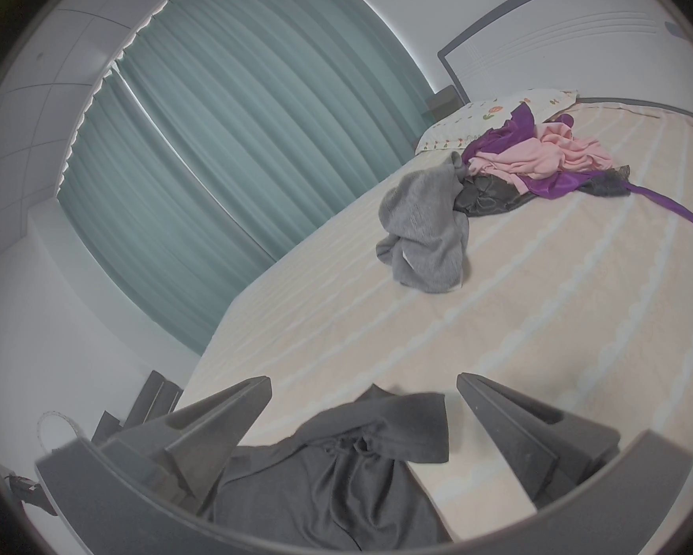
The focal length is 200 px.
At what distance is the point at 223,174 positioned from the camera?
4.065ft

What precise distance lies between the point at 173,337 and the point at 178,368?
1.176 feet

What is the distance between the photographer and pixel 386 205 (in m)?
0.325

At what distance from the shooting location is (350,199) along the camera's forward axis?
1.413m

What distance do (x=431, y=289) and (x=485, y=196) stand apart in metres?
0.213

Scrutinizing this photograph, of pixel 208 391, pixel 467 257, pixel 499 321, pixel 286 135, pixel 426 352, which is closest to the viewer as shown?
pixel 499 321

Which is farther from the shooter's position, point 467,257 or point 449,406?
point 467,257

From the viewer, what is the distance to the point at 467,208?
327 mm

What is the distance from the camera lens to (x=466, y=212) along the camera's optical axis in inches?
13.11

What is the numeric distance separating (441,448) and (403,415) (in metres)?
0.042

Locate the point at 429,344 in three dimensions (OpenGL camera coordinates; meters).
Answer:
(0.096, -0.078, -0.220)

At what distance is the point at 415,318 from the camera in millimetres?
262

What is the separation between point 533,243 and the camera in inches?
8.08

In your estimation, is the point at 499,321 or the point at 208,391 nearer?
the point at 499,321

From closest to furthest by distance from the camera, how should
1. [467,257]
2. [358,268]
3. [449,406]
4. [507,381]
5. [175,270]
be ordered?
[507,381], [449,406], [467,257], [358,268], [175,270]

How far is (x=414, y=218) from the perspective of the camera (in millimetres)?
273

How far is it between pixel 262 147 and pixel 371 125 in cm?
74.7

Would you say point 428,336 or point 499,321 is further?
point 428,336

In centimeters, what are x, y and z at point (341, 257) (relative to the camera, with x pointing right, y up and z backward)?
(-1.4, 5.7, -58.7)

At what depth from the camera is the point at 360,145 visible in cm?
123.8

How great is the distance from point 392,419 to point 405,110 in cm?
169.3

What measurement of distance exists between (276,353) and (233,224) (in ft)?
4.409

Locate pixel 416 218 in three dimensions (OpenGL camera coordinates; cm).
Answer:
(9.7, 8.3, -27.0)
